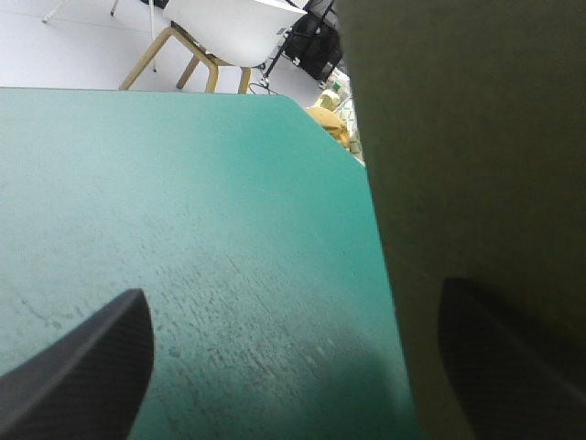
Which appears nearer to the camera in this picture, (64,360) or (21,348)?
(64,360)

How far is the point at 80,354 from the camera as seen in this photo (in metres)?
0.085

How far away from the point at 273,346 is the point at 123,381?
13.37 inches

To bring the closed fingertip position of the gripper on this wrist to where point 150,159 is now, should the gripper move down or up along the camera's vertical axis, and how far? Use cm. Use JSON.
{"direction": "up", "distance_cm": 7.5}

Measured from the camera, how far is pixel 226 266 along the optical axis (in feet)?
1.545

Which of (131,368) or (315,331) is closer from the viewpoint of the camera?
(131,368)

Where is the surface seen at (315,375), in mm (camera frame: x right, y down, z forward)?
(25, 167, 428)

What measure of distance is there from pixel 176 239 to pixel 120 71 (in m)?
2.316

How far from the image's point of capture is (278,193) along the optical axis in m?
0.640

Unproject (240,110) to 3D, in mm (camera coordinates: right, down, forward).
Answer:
(-84, -150, 780)

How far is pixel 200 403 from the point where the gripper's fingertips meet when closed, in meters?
0.266

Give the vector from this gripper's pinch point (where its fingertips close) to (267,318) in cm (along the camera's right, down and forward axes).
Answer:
(-2.3, 8.8, 32.9)

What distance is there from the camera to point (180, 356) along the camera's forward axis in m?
0.365

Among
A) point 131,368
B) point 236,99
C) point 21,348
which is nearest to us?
point 131,368

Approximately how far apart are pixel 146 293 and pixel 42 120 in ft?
0.748

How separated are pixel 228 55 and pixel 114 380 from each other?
211.1 centimetres

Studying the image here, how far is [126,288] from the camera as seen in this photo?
1.255ft

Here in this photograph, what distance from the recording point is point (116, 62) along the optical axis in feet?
8.365

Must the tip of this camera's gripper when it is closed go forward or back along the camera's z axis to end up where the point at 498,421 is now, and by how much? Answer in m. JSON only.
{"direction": "back", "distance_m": 0.029}

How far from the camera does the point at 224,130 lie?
691mm

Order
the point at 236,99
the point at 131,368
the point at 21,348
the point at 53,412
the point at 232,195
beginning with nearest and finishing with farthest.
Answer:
the point at 53,412
the point at 131,368
the point at 21,348
the point at 232,195
the point at 236,99

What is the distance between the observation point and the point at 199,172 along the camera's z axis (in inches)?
22.37

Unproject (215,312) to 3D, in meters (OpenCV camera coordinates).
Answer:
(-0.068, 0.106, 0.417)

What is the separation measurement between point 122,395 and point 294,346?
357 mm

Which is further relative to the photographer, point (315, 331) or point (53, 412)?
point (315, 331)

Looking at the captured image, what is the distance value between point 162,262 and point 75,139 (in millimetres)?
173

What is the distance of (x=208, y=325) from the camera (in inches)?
15.80
